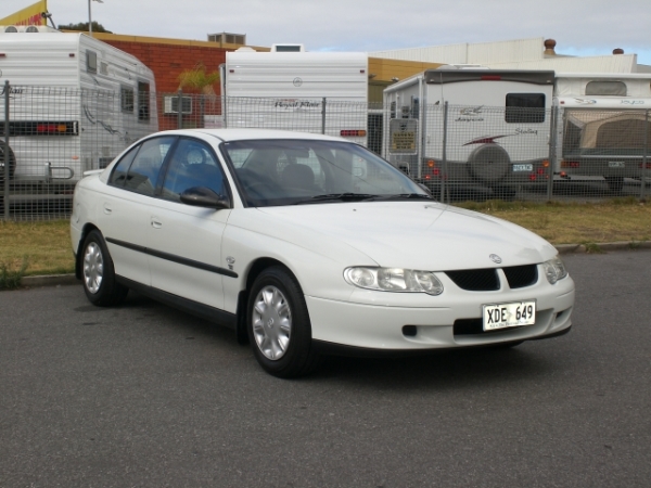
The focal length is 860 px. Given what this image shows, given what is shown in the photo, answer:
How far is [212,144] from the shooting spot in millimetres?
6227

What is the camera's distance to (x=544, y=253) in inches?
213

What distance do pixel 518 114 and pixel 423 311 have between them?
12022 mm

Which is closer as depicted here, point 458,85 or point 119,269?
point 119,269

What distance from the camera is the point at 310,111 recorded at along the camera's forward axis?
15.1m

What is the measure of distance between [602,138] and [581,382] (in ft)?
41.5

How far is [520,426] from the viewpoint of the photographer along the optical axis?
4.41 m

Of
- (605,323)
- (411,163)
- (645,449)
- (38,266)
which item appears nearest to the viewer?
(645,449)

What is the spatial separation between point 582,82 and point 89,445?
51.4ft

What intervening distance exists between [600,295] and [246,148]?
155 inches

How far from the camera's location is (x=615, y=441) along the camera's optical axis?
420cm

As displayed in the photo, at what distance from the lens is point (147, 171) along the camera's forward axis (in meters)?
6.93

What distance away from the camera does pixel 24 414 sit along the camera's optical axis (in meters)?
4.59

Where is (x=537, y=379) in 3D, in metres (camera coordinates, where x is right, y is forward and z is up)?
(1.30, 5.30, -0.83)

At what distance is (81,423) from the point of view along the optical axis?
14.6 ft

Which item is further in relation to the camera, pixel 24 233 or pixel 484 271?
pixel 24 233

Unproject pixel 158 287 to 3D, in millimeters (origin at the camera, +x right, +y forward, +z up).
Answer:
(-1248, 6461, -329)

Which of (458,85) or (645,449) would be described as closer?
(645,449)

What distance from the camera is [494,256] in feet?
16.6

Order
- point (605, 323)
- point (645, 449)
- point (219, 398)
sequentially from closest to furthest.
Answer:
point (645, 449) < point (219, 398) < point (605, 323)

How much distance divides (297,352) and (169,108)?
9.52 meters

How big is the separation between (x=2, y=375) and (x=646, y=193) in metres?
14.5

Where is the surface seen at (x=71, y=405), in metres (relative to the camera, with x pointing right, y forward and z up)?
(-1.40, 4.76, -0.89)
